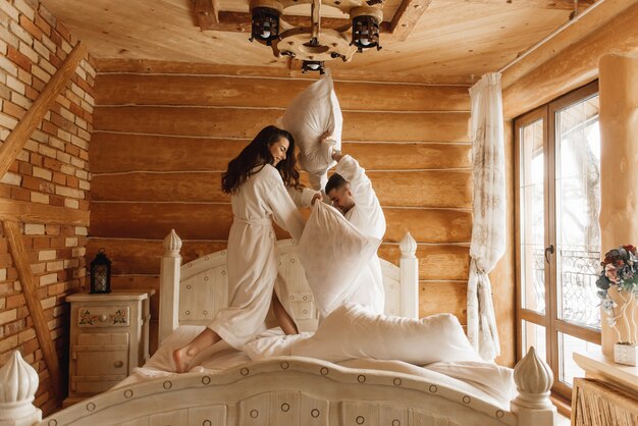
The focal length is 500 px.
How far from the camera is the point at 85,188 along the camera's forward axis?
12.3ft

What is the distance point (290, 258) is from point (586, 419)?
6.56 ft

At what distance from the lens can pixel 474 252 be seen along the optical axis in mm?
3824

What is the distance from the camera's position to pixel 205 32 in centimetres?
338

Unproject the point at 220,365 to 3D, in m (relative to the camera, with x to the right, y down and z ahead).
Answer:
(-0.43, 0.66, 2.17)

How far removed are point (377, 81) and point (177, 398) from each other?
10.6 feet

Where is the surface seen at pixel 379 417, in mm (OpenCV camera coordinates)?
(168, 566, 1391)

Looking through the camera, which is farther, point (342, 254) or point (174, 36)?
point (174, 36)

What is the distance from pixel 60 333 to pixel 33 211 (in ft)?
3.02

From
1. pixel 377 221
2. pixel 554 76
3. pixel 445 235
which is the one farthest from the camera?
pixel 445 235

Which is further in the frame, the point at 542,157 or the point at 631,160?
the point at 542,157

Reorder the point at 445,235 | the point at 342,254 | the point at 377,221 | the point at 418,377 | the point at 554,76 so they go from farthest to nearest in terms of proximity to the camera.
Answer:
the point at 445,235
the point at 554,76
the point at 377,221
the point at 342,254
the point at 418,377

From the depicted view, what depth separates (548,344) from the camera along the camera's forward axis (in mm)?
3551

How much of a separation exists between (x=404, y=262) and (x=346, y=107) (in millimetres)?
1331

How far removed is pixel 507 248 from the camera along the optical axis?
159 inches

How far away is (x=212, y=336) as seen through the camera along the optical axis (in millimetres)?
2285

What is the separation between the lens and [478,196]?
12.4 ft

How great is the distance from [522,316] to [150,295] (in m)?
2.85

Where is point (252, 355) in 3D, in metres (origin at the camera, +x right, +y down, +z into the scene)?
(-0.28, 0.60, 2.12)

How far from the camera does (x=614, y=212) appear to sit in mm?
2688

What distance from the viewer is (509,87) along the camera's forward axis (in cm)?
387

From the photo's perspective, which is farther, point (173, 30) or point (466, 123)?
point (466, 123)

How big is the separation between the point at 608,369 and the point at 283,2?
2.27m
